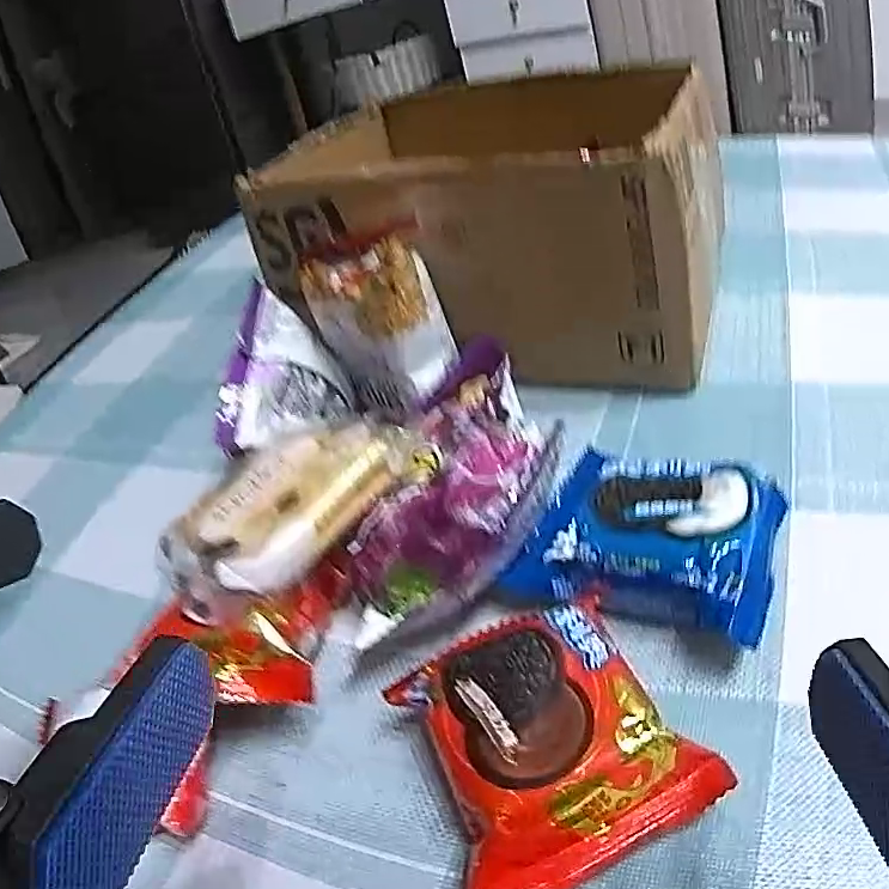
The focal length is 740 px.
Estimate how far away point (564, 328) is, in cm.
31.5
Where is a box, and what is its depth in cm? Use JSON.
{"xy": [527, 238], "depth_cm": 29.1}
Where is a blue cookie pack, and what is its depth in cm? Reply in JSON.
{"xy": [658, 537], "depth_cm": 21.9}
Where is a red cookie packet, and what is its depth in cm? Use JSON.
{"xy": [550, 753], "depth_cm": 17.6}
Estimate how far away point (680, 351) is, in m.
0.304
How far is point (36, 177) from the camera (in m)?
2.502
